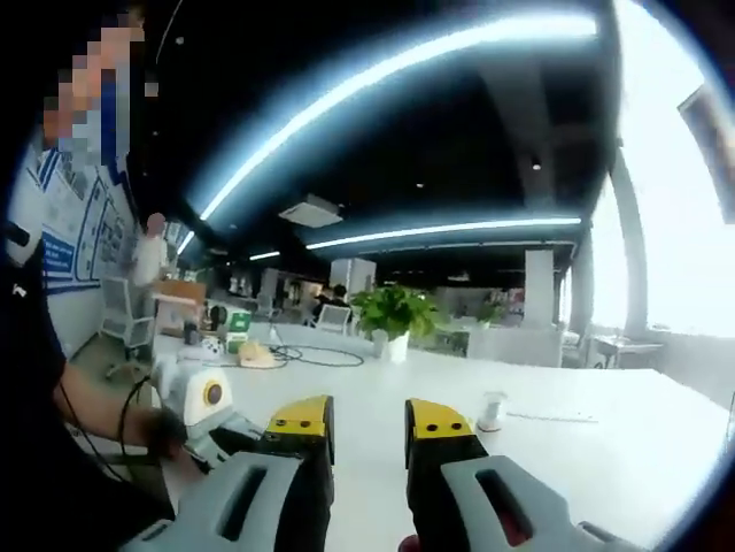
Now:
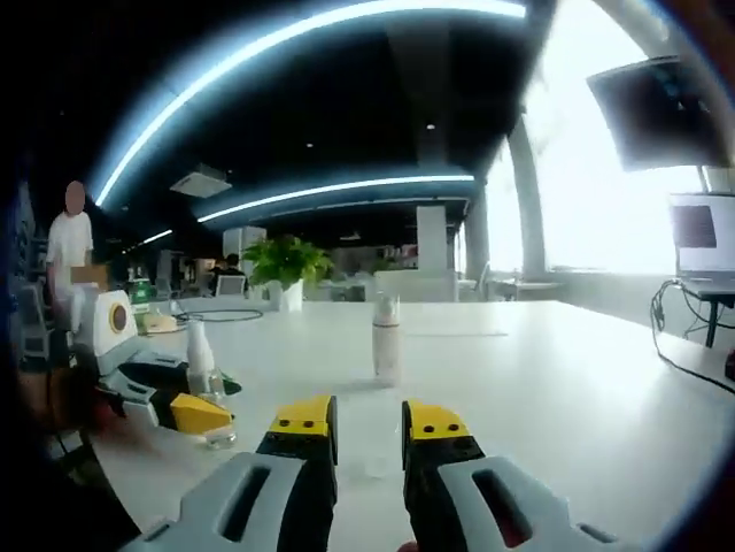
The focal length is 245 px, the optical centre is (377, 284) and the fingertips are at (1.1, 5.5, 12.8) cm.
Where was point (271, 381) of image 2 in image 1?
[365, 447]
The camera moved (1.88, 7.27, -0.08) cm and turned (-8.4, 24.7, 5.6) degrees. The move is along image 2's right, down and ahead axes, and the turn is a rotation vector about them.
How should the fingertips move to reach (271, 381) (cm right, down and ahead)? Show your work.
Match in image 1: (365, 447)
Lens distortion: too large to triangulate
Estimated depth ≈ 30.1 cm
Right of the camera ≈ -14.9 cm
Down from the camera ≈ 13.5 cm
Offset = (right, down, depth) - fingertips = (-14.9, 13.5, 30.1) - (1.1, 5.5, 12.8) = (-16.0, 8.0, 17.3) cm
If I closed now, would that point be between the fingertips? no
